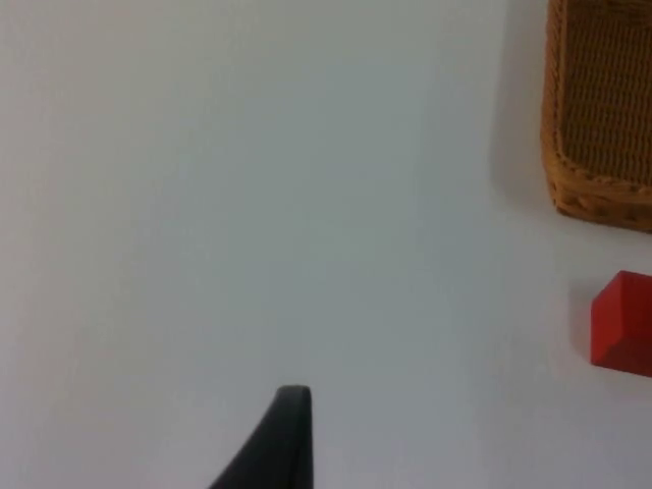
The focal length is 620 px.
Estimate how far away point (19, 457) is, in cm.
37.8
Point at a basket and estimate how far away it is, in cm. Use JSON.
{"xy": [596, 126], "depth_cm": 53.0}
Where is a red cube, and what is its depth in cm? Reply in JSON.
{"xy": [621, 310], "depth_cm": 40.1}
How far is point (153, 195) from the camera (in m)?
0.479
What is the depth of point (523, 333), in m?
0.443
